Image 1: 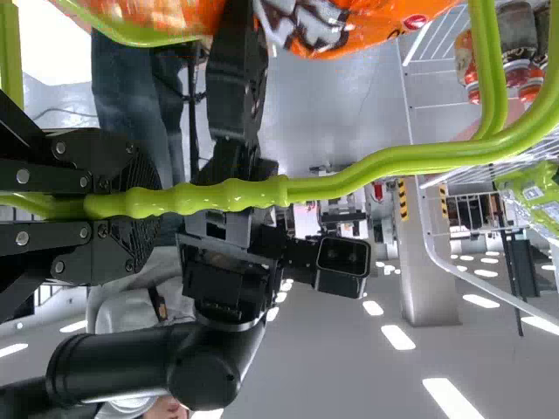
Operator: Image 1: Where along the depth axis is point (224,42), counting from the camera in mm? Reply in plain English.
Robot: 210 mm from the camera.
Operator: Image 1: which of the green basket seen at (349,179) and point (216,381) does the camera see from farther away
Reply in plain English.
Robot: Point (216,381) is further.
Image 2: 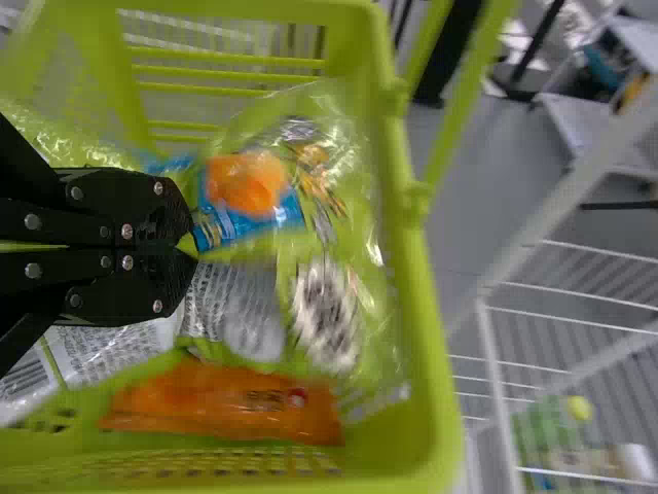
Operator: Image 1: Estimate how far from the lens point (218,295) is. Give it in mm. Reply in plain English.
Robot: Somewhere near 298 mm.
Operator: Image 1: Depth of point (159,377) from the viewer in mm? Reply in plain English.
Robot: About 320 mm from the camera.
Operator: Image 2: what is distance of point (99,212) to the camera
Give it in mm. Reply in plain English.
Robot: The depth is 122 mm.
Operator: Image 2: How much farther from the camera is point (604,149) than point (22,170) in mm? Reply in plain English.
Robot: Point (604,149) sits 210 mm further back.
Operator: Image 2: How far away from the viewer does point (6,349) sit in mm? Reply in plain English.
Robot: Looks like 98 mm.
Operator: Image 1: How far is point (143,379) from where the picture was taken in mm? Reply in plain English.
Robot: Maybe 321 mm.
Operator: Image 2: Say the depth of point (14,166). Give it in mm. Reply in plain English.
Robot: That's 97 mm.
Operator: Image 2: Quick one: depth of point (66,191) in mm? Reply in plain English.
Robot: I'd say 111 mm.
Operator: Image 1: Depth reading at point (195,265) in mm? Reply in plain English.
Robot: About 292 mm.
